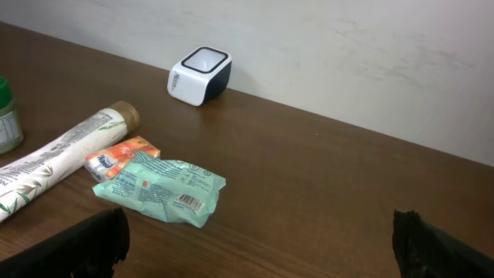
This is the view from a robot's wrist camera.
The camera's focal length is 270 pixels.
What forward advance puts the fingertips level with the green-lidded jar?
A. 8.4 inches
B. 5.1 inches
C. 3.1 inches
A.
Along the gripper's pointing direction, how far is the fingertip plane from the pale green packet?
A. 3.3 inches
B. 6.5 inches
B.
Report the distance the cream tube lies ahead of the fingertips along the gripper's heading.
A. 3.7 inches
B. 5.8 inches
B.
